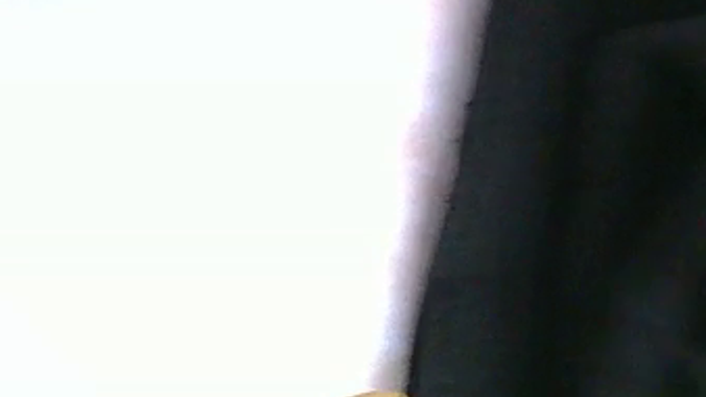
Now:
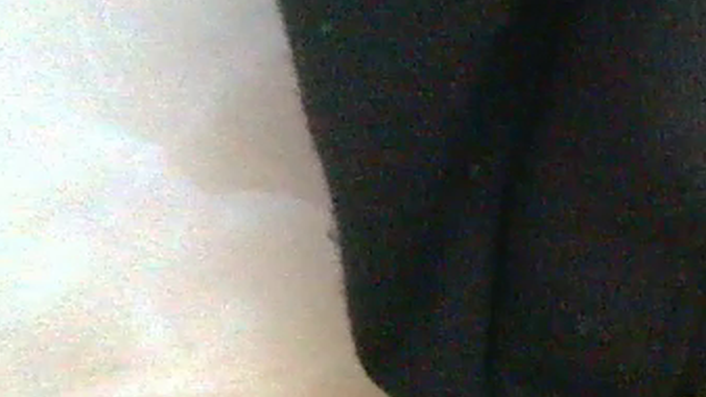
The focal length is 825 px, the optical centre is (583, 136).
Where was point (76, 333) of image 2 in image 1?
[424, 133]
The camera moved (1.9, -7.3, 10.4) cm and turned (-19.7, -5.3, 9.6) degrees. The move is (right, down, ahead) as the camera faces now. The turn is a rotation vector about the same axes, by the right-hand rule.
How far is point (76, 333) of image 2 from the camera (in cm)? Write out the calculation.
In image 1: (424, 133)
Lens distortion: too large to triangulate
Estimated depth: about 6.7 cm
